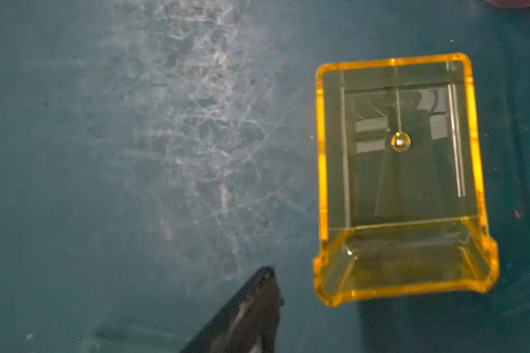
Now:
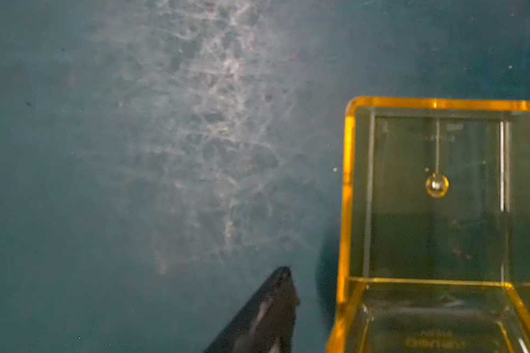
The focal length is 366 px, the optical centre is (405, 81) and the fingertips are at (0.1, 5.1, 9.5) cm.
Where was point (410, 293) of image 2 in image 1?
[380, 230]
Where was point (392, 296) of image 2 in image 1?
[364, 233]
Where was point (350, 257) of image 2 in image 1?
[329, 204]
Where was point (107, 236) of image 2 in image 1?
[118, 210]
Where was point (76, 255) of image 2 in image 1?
[92, 229]
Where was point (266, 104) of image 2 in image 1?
[251, 87]
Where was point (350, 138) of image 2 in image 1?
[322, 101]
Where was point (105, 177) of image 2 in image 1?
[115, 160]
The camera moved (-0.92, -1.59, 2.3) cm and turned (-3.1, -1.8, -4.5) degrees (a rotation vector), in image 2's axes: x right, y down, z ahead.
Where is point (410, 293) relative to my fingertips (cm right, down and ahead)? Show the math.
Same point in image 1: (380, 230)
Lens distortion: small
Without the rotation = (380, 230) rotated by (3.1, 1.8, 4.5) degrees = (381, 205)
Parallax in y = 205 - 293 = -88 px
Pixels from centre = 205 - 81 = 124 px
Depth = (focal length * move down - pixels from centre * move ahead) / parallax = (366 * (-1.59) - 124 * 2.3) / (-88) = (-581.94 - 285.2) / (-88) = -867.14 / (-88) = 9.9 cm
Right of the camera ≈ 0.1 cm
Down from the camera ≈ 5.4 cm
Offset = (right, down, depth) - fingertips = (0.1, 5.4, 9.9) - (0.1, 5.1, 9.5) = (0.0, 0.3, 0.4) cm
Would closing now pinch that exact spot? yes
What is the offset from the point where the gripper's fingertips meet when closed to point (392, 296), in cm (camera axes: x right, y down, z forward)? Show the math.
Same point in image 1: (364, 233)
Lens distortion: small
Without the rotation = (364, 233) rotated by (3.1, 1.8, 4.5) degrees = (366, 207)
Parallax in y = 207 - 296 = -89 px
Pixels from centre = 207 - 81 = 126 px
Depth = (focal length * move down - pixels from centre * move ahead) / parallax = (366 * (-1.59) - 126 * 2.3) / (-89) = (-581.94 - 289.8) / (-89) = -871.74 / (-89) = 9.8 cm
Right of the camera ≈ -0.4 cm
Down from the camera ≈ 5.4 cm
Offset = (right, down, depth) - fingertips = (-0.4, 5.4, 9.8) - (0.1, 5.1, 9.5) = (-0.5, 0.3, 0.3) cm
Would closing now pinch that exact spot? yes
